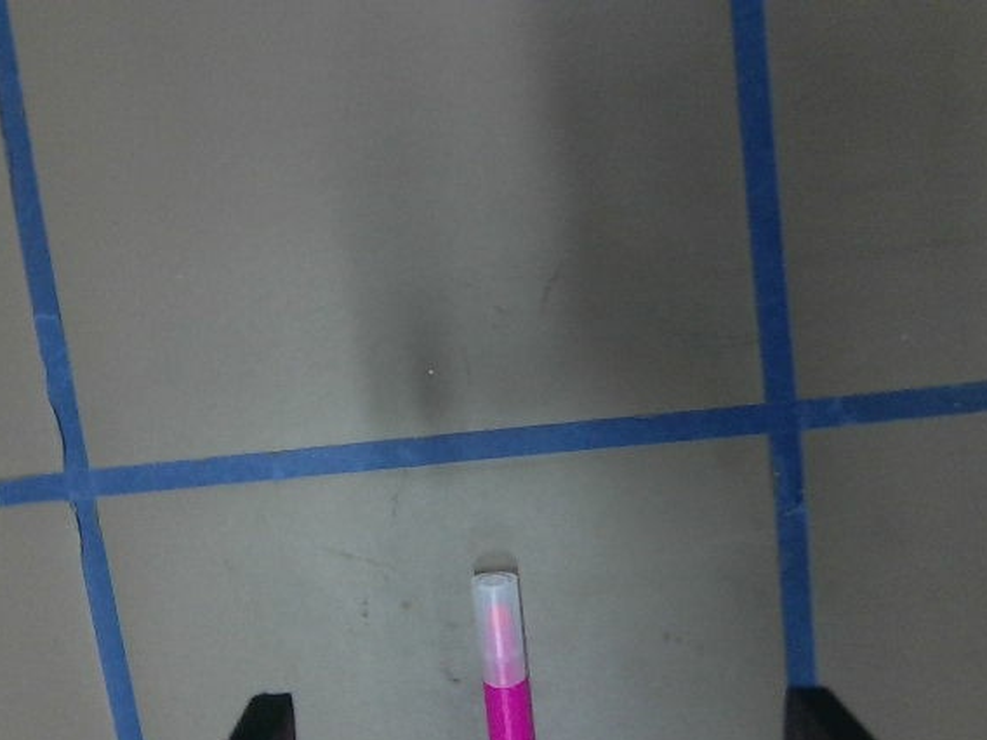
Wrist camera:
**how far ahead along the gripper direction is the pen @ (513, 730)
No need to be exact.**
Around 11cm forward.

**What vertical jog, in the gripper frame, puts the fingertips in line with the pen @ (513, 730)? No need to be exact.**
Nudge it 6cm down.

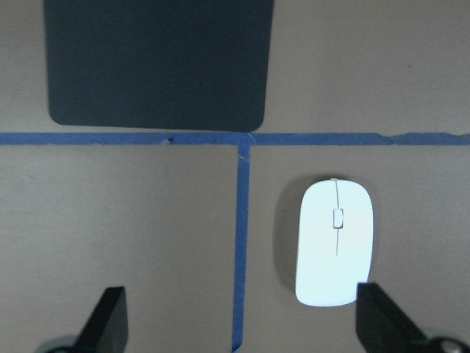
**how far ahead along the gripper direction is the mouse @ (336, 243)
No need to be exact.**
Around 13cm forward.

